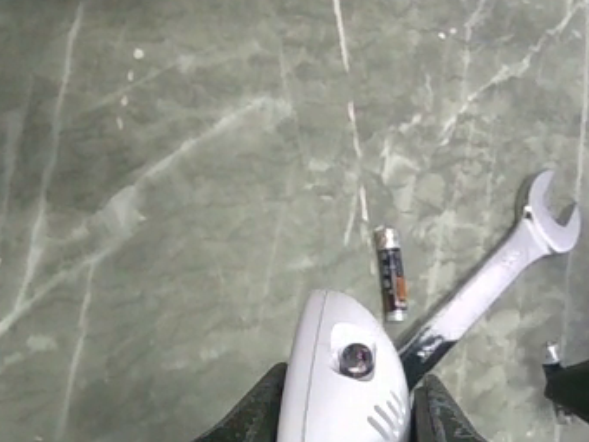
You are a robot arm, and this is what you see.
Relative to the camera, the surface at (342, 266) sits at a depth of 33 centimetres.
Relative to the camera, the surface at (278, 9) sits at a depth of 34 centimetres.
Relative to the camera, the surface at (435, 224) sits at a depth of 37 centimetres.
Relative to the camera, the surface at (227, 435) sits at a depth of 11 centimetres.
Relative to the camera, the surface at (80, 356) sits at a depth of 26 centimetres.
Relative to the camera, the surface at (324, 319) sits at a depth of 12 centimetres.
